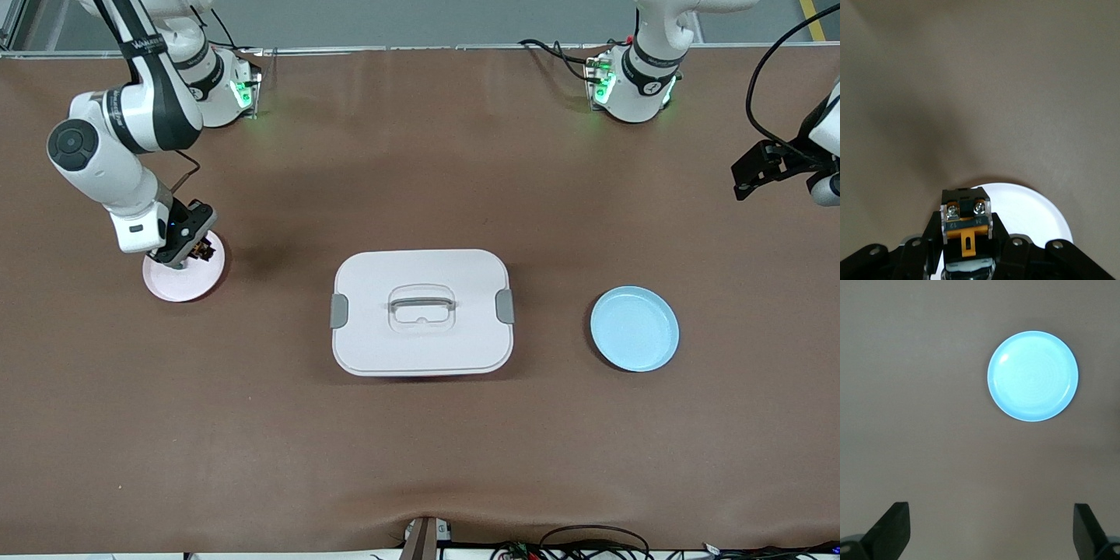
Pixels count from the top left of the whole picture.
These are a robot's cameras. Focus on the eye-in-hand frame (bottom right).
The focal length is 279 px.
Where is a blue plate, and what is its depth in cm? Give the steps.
Position in the image: (1033, 377)
Edges: (987, 376), (1078, 376)
Span in pixels = 1078 − 987 = 91 px
True span ≈ 18.8 cm
Depth = focal length × true span ÷ span in pixels = 279 × 18.8 ÷ 91 = 57.6 cm
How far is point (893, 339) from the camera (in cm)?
60.2
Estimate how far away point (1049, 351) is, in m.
0.574
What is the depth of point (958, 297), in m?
0.579
